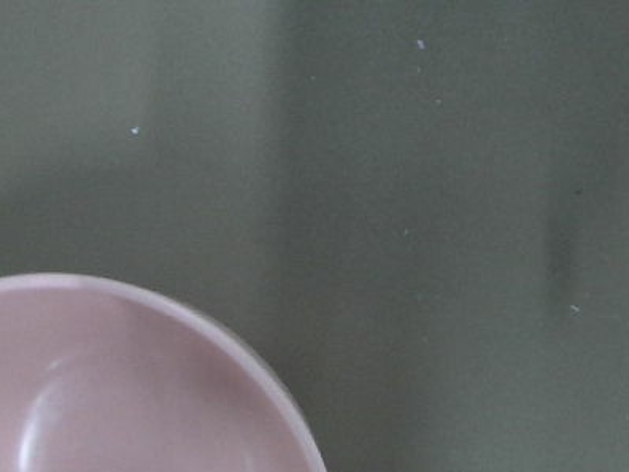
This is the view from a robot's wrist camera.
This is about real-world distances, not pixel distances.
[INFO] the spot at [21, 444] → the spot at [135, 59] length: 12 cm.
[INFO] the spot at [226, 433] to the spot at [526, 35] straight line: 15 cm.
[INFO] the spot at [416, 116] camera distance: 22 cm.
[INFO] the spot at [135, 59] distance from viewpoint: 22 cm.
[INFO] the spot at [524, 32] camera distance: 21 cm.
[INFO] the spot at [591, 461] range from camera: 22 cm.
